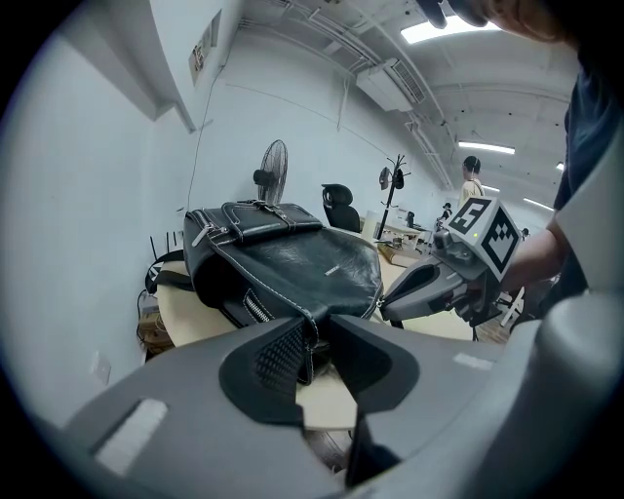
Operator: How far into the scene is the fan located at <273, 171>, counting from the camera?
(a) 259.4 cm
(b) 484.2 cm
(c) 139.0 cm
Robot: (c) 139.0 cm
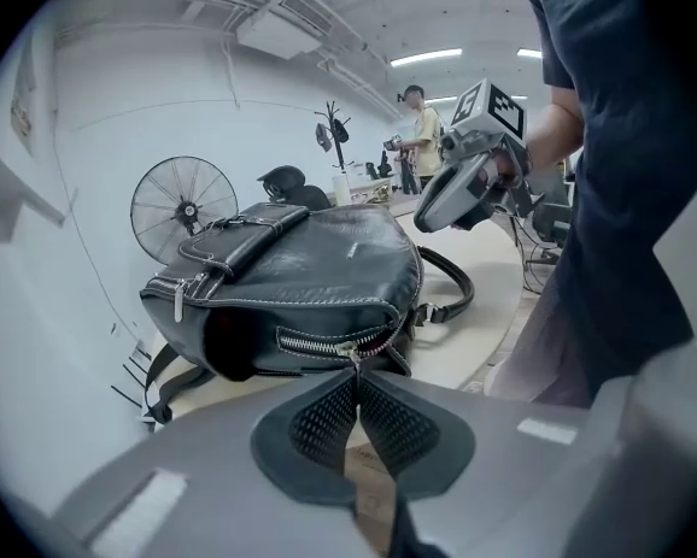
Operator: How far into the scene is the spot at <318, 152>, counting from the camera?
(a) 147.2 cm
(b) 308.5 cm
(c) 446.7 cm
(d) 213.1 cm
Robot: (d) 213.1 cm
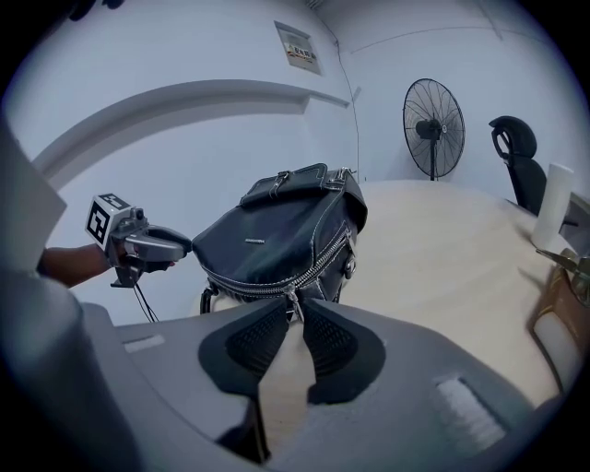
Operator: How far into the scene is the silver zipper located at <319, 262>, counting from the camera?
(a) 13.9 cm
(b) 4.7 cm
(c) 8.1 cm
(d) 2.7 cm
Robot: (a) 13.9 cm
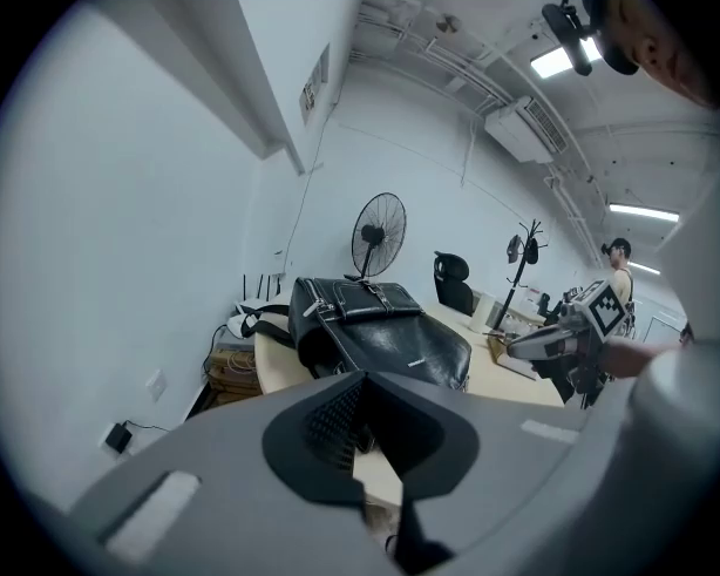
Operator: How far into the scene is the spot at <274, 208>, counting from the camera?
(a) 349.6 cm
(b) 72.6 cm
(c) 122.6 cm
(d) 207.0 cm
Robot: (c) 122.6 cm
